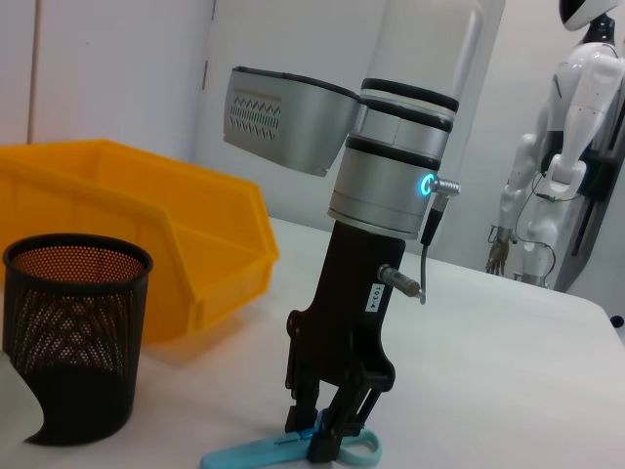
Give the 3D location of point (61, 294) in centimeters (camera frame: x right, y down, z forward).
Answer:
(-13.0, 3.1, 31.9)

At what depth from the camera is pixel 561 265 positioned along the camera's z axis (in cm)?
211.5

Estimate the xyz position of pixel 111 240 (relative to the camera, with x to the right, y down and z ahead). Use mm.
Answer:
(-127, 3, 392)

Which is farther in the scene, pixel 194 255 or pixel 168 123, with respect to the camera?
pixel 168 123

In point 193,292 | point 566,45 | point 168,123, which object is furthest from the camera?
point 566,45

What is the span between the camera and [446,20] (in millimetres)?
314

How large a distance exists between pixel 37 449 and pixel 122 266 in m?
0.118

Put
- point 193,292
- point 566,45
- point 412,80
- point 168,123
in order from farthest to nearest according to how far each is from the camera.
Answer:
point 566,45
point 168,123
point 193,292
point 412,80

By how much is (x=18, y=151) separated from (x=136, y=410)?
256 mm

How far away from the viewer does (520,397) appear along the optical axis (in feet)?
1.676

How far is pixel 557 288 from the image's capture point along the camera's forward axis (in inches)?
83.84

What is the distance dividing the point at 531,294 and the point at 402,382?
0.354m

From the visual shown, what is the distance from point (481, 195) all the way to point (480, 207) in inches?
2.04

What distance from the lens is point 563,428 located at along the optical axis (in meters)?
0.476

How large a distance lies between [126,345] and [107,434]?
0.057 meters

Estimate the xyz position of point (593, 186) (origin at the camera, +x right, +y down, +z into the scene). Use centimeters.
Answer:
(93.5, -16.5, 195.5)

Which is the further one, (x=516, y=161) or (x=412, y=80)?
(x=516, y=161)

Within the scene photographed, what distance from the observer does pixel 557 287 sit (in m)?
2.130

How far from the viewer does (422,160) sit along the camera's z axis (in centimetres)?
32.1

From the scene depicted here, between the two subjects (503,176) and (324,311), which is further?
(503,176)

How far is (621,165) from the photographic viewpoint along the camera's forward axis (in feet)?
6.309

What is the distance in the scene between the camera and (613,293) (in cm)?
201.8

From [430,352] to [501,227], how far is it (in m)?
2.012
